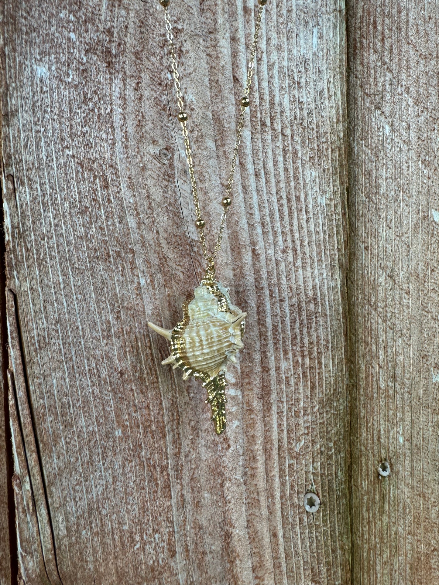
Estimate the physical length of the shell pendant from the picture. In meters, please. Answer: 0.062
Jaw opening for the shell pendant? In meters, please. Answer: 0.034
Estimate depth: the shell pendant. In meters, please. Answer: 0.244
